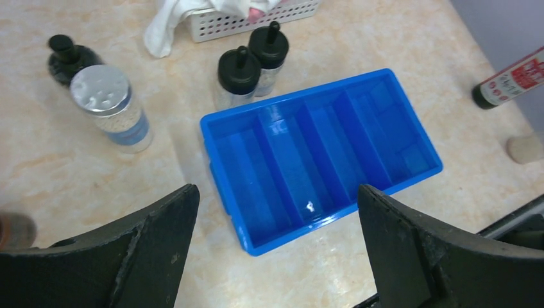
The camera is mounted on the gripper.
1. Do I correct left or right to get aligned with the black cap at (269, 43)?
left
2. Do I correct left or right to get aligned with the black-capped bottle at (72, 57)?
left
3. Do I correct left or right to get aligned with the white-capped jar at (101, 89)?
left
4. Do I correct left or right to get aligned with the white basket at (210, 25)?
left
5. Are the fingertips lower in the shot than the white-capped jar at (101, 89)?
yes
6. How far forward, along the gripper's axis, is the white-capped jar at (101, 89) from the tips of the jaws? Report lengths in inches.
6.3
